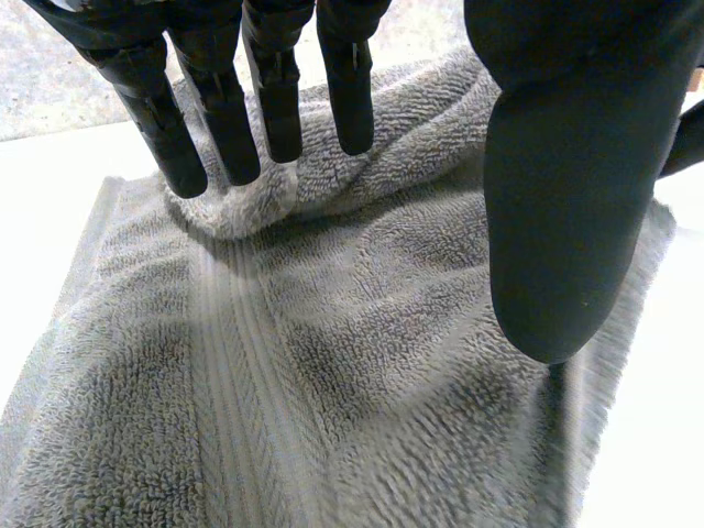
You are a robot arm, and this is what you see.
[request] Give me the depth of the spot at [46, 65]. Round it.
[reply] about 0.58 m
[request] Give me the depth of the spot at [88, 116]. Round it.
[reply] about 0.63 m
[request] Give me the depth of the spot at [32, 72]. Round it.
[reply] about 0.57 m
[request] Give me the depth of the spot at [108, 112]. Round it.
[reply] about 0.64 m
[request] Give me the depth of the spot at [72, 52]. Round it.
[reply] about 0.59 m
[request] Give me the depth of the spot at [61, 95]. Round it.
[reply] about 0.60 m
